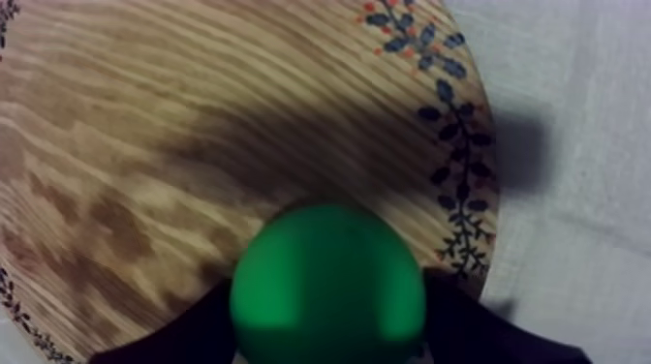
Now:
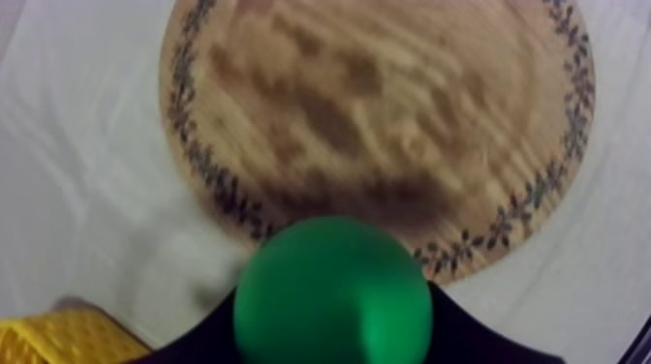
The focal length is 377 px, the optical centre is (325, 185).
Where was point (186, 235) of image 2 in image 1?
out of view
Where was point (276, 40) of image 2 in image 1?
[41, 208]
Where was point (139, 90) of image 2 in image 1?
out of view
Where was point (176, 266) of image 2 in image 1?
out of view
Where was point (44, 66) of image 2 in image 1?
out of view
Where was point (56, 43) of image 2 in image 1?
out of view
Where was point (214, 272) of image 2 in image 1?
out of view
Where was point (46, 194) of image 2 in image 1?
out of view
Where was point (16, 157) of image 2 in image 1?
out of view
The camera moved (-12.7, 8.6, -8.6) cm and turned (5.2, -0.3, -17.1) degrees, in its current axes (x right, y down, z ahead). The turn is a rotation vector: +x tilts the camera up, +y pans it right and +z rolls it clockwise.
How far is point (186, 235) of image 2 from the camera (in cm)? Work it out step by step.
Same point in image 1: out of view, so can't triangulate
Estimated depth ≈ 29.5 cm
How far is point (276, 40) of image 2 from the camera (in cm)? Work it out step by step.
Same point in image 1: (41, 208)
Lens distortion: too large to triangulate
Estimated depth ≈ 25.8 cm
